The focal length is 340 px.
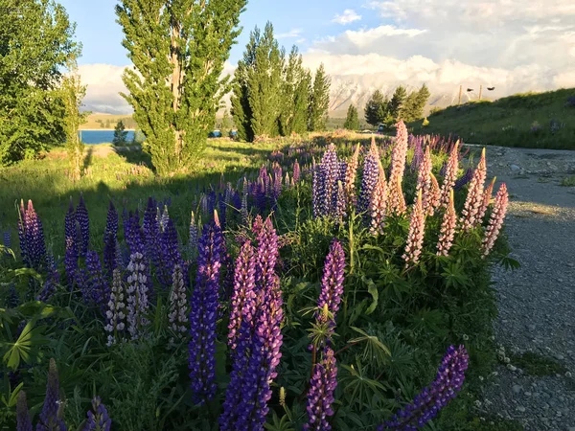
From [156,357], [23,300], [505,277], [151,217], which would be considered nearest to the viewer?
[156,357]

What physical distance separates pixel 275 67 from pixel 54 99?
695 inches

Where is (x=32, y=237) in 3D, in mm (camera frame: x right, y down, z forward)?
(-2413, 204, 3254)

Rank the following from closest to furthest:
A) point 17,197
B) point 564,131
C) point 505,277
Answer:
point 505,277 < point 17,197 < point 564,131

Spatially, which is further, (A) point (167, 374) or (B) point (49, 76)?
(B) point (49, 76)

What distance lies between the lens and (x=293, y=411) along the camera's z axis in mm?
1904

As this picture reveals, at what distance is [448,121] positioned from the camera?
3716cm

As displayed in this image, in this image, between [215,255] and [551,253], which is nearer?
[215,255]

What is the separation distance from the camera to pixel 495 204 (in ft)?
11.6

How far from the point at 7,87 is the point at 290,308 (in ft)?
73.9

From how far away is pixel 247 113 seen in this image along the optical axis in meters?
31.8

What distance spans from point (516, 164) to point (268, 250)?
1719 cm

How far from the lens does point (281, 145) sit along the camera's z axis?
71.5 feet

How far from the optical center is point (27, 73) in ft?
61.7

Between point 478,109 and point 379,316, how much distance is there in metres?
42.7

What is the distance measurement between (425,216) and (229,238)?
2.32m

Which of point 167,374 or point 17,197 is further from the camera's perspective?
point 17,197

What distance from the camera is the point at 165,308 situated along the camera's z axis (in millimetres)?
2422

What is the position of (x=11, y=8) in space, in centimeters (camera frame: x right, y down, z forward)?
(-1433, -1075, 1784)

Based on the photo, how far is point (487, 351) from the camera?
3350 millimetres

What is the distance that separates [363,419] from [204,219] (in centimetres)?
378

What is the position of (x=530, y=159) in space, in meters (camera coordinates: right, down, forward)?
(11.35, -2.62, 16.09)

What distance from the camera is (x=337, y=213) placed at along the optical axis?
398 cm
